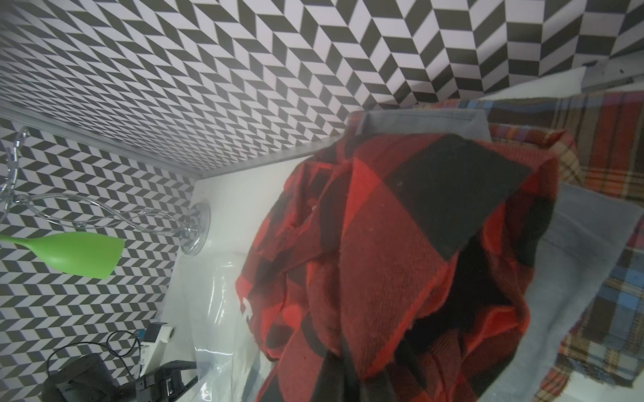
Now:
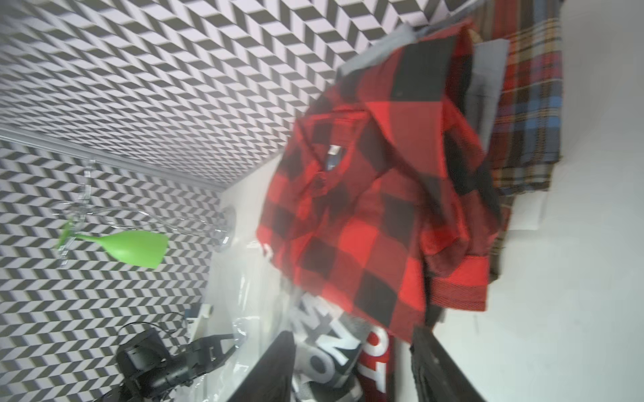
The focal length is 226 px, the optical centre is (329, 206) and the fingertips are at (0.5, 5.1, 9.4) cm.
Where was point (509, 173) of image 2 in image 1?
[583, 344]
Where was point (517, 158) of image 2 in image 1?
[598, 335]
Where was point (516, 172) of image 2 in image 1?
[594, 348]
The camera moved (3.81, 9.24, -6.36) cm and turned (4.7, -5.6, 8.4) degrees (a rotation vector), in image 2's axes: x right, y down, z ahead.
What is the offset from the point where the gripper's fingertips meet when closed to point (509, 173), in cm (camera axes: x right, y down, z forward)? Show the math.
Same point in image 1: (583, 344)
Lens distortion: small
With the camera's turn undone = (583, 344) rotated by (-4.7, 5.6, -8.4) degrees = (680, 343)
Parallax in x = 680 − 509 = 171 px
Pixels from centre = 680 − 329 = 351 px
Depth = (focal length × move right − pixels from centre × move ahead) ÷ parallax = (226 × 3.81 − 351 × (-6.36)) ÷ 171 = (861.06 − (-2232.36)) ÷ 171 = 3093.42 ÷ 171 = 18.1 cm
Right of the camera = (x − centre x) × depth ÷ focal length = (509 − 329) × 18.1 ÷ 226 = 14.4 cm
Down from the camera = (y − centre y) × depth ÷ focal length = (173 − 206) × 18.1 ÷ 226 = -2.6 cm
Offset = (right, down, depth) − fingertips = (14.4, -2.6, 18.1) − (0.5, 5.1, 9.4) = (13.9, -7.7, 8.7) cm
Is that point where the fingertips would close? no
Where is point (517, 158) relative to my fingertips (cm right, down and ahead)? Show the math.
Same point in image 1: (598, 335)
Lens distortion: small
With the camera's turn undone = (598, 335) rotated by (-4.7, 5.6, -8.4) degrees = (697, 331)
Parallax in x = 697 − 517 = 180 px
Pixels from centre = 697 − 329 = 368 px
Depth = (focal length × move right − pixels from centre × move ahead) ÷ parallax = (226 × 3.81 − 368 × (-6.36)) ÷ 180 = (861.06 − (-2340.48)) ÷ 180 = 3201.54 ÷ 180 = 17.8 cm
Right of the camera ≈ 14.9 cm
Down from the camera ≈ -3.5 cm
Offset = (right, down, depth) − fingertips = (14.9, -3.5, 17.8) − (0.5, 5.1, 9.4) = (14.4, -8.6, 8.4) cm
Is that point where the fingertips would close? no
